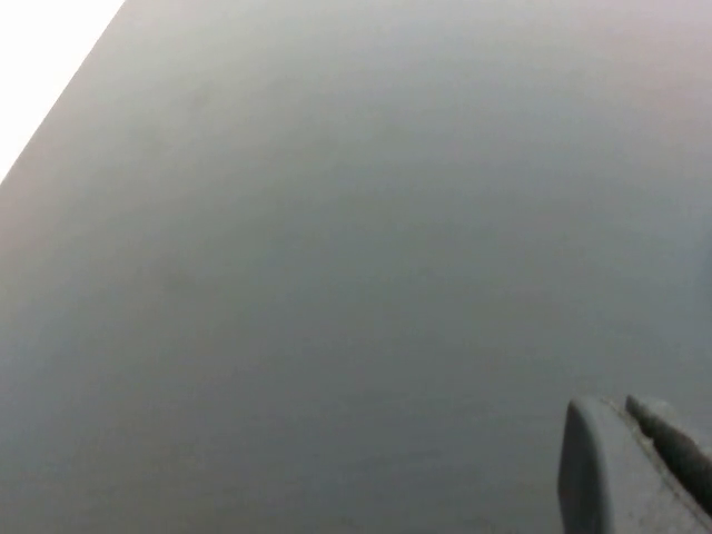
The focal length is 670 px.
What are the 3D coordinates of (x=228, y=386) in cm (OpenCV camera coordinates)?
(-3.4, 2.9, 17.6)

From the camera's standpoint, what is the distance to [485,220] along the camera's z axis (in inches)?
8.74

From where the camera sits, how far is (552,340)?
0.175 meters

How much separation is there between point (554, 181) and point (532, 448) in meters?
0.115

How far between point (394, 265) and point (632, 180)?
8.9cm

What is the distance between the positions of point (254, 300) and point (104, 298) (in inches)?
1.93

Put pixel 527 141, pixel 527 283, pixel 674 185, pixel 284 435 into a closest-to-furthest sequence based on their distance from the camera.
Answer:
pixel 284 435
pixel 527 283
pixel 674 185
pixel 527 141

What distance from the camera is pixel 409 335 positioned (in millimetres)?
184

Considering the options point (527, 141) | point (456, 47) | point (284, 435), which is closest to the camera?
point (284, 435)

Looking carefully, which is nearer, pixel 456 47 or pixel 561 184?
pixel 561 184

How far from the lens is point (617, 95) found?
283 mm

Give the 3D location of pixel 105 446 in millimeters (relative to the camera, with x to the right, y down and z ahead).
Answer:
(-61, 42, 165)

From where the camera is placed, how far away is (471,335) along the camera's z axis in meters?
0.181

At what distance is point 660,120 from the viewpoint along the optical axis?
26.1 cm

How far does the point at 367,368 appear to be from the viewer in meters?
0.175

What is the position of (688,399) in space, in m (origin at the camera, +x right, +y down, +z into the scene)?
(0.075, 0.029, 0.155)

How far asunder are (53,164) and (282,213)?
0.388 ft

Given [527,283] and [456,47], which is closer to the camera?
[527,283]

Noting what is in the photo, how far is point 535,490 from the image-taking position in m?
0.142

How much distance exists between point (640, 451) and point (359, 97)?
25.1 centimetres

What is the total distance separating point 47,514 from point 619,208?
182 mm

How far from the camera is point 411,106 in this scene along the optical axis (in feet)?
0.986

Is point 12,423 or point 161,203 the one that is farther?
point 161,203
